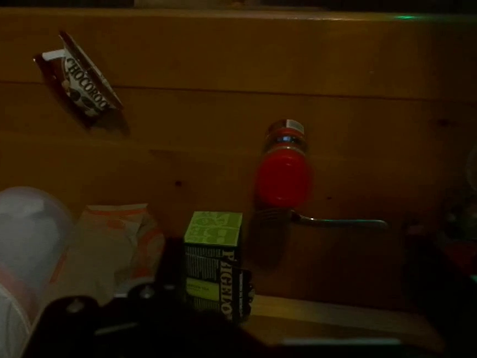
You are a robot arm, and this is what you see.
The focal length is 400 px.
The lid located at (283, 183) width?
Answer: Probably around 5.0 cm.
From where this photo was taken, how far away is the lid located at (283, 183)?
Answer: I'd say 37.7 cm.
